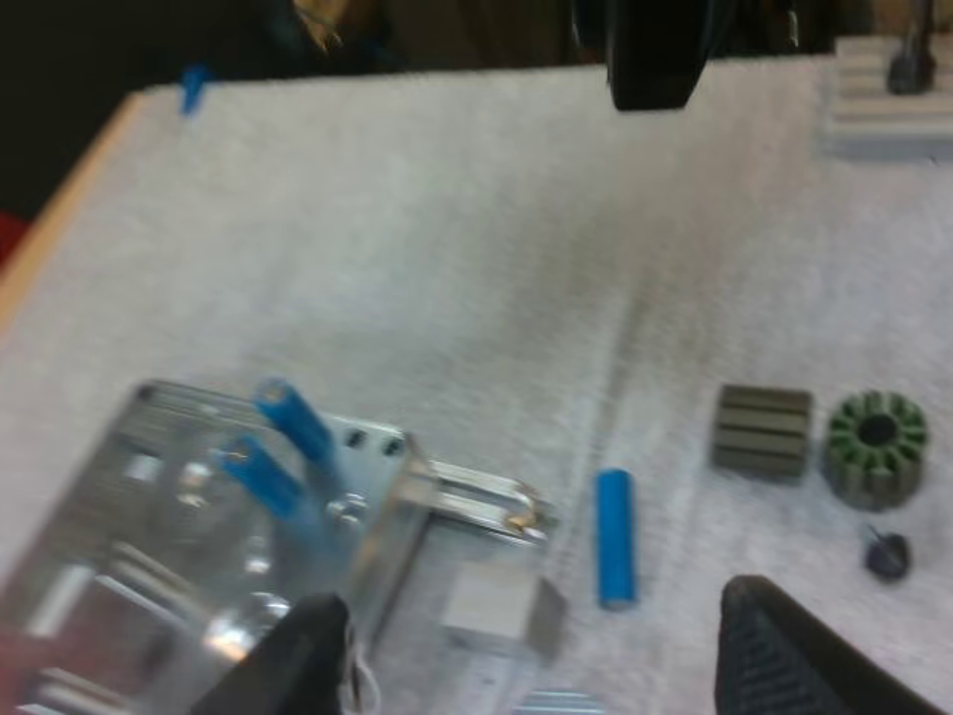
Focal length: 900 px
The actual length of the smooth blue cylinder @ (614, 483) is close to 6.6 centimetres.
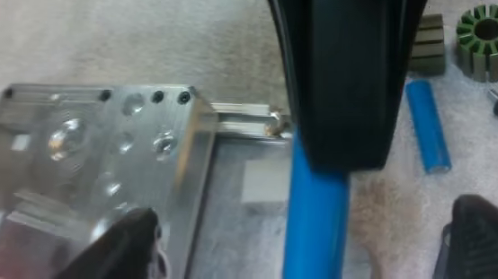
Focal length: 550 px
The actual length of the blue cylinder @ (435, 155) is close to 6.6 centimetres.
